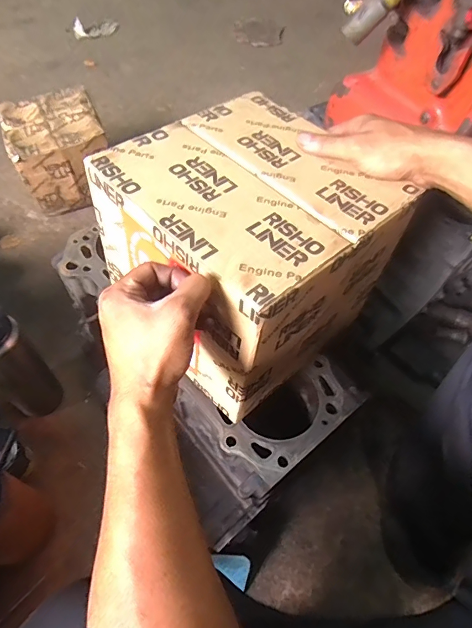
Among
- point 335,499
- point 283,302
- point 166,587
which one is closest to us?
point 166,587

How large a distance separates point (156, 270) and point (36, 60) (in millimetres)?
1461

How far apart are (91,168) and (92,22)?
1517mm

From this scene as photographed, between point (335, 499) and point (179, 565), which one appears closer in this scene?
point (179, 565)

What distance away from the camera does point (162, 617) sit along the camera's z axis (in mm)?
211

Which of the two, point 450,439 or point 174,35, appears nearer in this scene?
point 450,439

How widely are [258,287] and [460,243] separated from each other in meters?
0.465

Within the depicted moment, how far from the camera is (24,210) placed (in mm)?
1003

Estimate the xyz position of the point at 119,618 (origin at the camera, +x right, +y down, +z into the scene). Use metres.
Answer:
(-0.058, 0.153, 0.210)

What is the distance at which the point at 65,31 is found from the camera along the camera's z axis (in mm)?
1485

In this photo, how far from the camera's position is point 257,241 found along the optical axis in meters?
0.344

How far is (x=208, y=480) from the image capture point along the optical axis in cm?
60.1

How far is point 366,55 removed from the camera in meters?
1.280

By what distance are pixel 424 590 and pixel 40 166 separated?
1.024 meters

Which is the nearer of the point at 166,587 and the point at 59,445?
the point at 166,587

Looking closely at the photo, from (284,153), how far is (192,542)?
1.154 feet

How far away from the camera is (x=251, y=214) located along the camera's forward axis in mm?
365

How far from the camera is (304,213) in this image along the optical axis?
0.371 m

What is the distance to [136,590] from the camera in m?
0.217

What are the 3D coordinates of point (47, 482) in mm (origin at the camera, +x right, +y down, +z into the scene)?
(-288, 257, 641)

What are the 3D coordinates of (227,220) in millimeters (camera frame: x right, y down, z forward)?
(-7, -80, 358)

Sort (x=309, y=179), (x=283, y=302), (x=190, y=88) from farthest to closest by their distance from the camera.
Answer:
(x=190, y=88), (x=309, y=179), (x=283, y=302)
